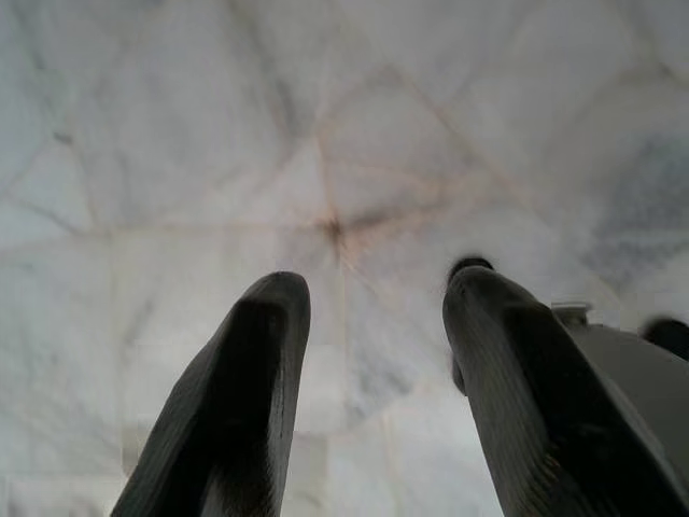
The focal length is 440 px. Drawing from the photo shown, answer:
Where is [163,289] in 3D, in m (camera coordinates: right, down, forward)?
(-0.305, 0.045, 0.716)

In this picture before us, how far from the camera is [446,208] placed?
2.083 ft

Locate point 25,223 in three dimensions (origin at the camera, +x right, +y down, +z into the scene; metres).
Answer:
(-0.600, -0.072, 0.803)

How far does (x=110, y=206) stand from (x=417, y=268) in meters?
0.537

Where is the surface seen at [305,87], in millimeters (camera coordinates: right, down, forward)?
(-65, -264, 656)

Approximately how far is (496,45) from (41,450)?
1034mm

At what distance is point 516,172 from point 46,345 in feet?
2.793

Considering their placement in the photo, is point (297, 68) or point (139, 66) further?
point (139, 66)

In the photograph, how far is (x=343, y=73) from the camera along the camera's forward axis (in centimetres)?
64.7

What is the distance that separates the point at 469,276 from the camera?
0.099 m

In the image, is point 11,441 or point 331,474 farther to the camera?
point 11,441

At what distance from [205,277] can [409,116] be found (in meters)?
0.402

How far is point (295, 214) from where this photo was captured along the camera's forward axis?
2.191 feet

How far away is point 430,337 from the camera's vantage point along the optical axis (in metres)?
0.649

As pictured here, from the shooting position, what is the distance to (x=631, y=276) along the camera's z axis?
0.609 m

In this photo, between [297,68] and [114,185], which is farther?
[114,185]

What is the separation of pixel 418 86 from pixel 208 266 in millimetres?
423

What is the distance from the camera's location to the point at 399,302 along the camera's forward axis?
2.139 ft

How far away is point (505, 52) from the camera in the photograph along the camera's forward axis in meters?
0.614

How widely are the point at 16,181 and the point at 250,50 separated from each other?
52.3cm

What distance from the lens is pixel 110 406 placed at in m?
0.762
